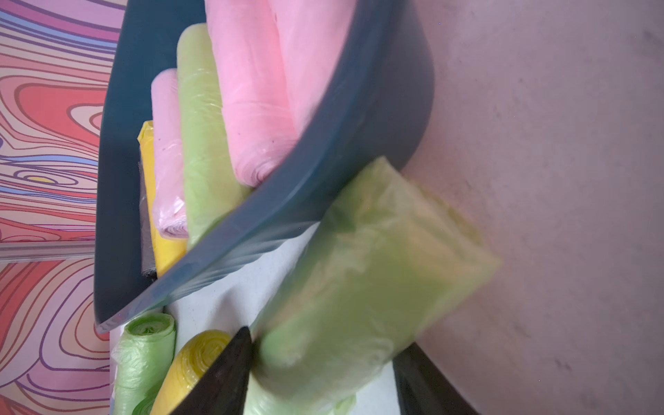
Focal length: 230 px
Query: Find which of the green roll seen at (215, 193) and the pink roll seen at (169, 209) is closer to the robot's fingertips.
Result: the green roll
Query: How far does the arm still need to advance before the fingertips are even with the yellow roll seen at (201, 350)? Roughly is fine. Say it as you would aloud.
Result: four centimetres
Query: Where does the yellow roll seen at (201, 350) sit, left or right, with respect to the gripper?
Result: left
